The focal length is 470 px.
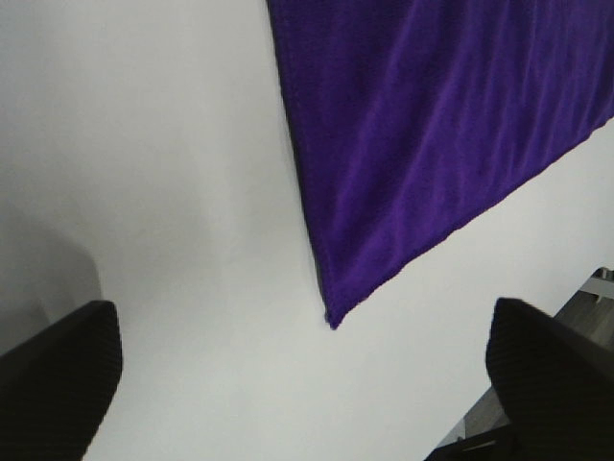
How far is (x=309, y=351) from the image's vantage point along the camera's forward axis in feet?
0.60

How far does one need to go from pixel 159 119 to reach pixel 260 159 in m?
0.04

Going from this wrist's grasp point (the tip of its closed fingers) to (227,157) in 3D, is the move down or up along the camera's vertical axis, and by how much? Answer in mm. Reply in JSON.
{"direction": "up", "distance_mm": 48}

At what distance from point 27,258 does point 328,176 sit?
99mm

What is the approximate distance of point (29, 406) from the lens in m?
0.08

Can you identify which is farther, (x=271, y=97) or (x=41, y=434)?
(x=271, y=97)

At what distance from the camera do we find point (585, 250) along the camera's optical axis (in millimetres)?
379

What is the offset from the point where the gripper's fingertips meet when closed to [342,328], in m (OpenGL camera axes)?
(0.015, -0.017, -0.074)

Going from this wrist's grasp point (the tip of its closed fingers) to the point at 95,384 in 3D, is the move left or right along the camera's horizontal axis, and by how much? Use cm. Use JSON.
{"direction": "left", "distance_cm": 4.7}

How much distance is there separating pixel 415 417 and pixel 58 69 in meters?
0.22

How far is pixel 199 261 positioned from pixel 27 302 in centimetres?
4.6

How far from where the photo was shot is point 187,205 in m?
0.14

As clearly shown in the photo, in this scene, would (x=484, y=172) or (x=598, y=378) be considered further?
(x=484, y=172)

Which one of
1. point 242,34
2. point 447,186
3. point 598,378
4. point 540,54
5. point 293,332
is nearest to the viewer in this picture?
point 598,378

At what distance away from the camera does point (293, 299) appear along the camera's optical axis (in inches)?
6.85

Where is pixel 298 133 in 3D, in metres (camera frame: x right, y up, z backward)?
(-0.002, 0.026, -0.163)

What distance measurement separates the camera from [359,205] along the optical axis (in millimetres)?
187

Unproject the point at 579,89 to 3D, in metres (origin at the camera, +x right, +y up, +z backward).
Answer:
(0.182, 0.079, -0.316)

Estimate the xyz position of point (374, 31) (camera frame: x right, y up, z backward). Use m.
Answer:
(0.026, 0.067, -0.178)

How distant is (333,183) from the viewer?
17.6 centimetres

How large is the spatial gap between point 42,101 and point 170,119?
0.104 ft

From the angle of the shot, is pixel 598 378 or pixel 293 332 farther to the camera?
pixel 293 332

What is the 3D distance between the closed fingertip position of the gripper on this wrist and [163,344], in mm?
48

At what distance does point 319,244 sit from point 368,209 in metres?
0.03

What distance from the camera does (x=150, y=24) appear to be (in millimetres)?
125

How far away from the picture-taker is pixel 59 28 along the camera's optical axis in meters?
0.11

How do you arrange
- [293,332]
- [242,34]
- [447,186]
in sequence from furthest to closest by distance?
[447,186], [293,332], [242,34]
